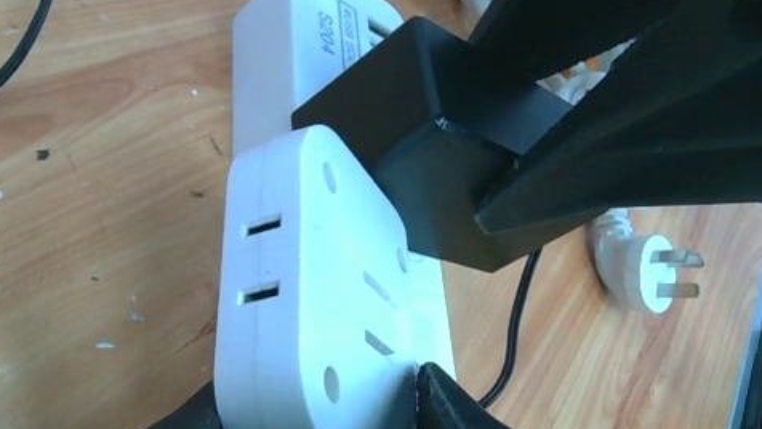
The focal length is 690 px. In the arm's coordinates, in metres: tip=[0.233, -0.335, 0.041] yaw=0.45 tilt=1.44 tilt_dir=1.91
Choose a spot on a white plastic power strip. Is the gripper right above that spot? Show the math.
White plastic power strip: pixel (333, 316)
Spot straight below the gripper: (335, 376)
Gap right in the image ≈ -0.022 m
Gap up in the image ≈ -0.004 m
Image right, in the arm's axes = (cos(yaw), sin(yaw)) = (cos(0.45), sin(0.45)) = (0.900, 0.435)
Image up, in the arm's axes = (-sin(yaw), cos(yaw)) = (-0.435, 0.900)
Move = gap right × image right + gap up × image up = -0.022 × (0.900, 0.435) + (-0.004) × (-0.435, 0.900) = (-0.018, -0.013) m
Goal = tip + move = (0.233, -0.335) + (-0.018, -0.013) = (0.215, -0.348) m
Length of the move = √((-0.018)² + (-0.013)²) = 0.022 m
Lined up (within 0.02 m)? 0.022 ≥ 0.02, so no
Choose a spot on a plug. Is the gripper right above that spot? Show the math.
Plug: pixel (639, 263)
Spot straight below the gripper: (335, 376)
Gap right in the image ≈ 0.172 m
Gap up in the image ≈ 0.105 m
Image right, in the arm's axes = (cos(yaw), sin(yaw)) = (cos(0.45), sin(0.45)) = (0.900, 0.435)
Image up, in the arm's axes = (-sin(yaw), cos(yaw)) = (-0.435, 0.900)
Move = gap right × image right + gap up × image up = 0.172 × (0.900, 0.435) + 0.105 × (-0.435, 0.900) = (0.109, 0.169) m
Goal = tip + move = (0.233, -0.335) + (0.109, 0.169) = (0.342, -0.166) m
Length of the move = √(0.109² + 0.169²) = 0.201 m
Lined up (within 0.02 m)? 0.201 ≥ 0.02, so no
